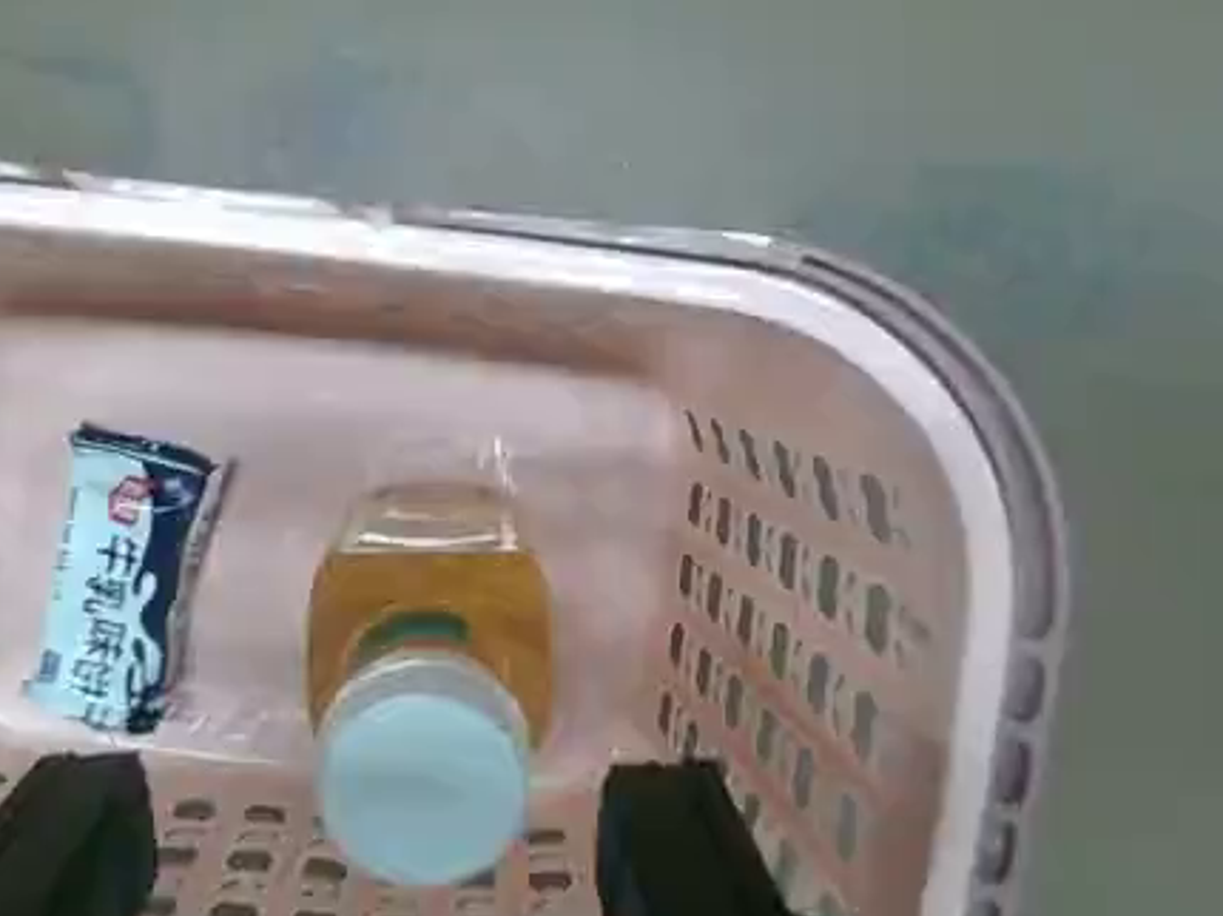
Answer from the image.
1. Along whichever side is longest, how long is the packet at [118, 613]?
89 millimeters
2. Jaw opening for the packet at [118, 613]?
40 millimeters
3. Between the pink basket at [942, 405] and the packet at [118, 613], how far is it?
246 millimeters
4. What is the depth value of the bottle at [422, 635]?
224 millimeters
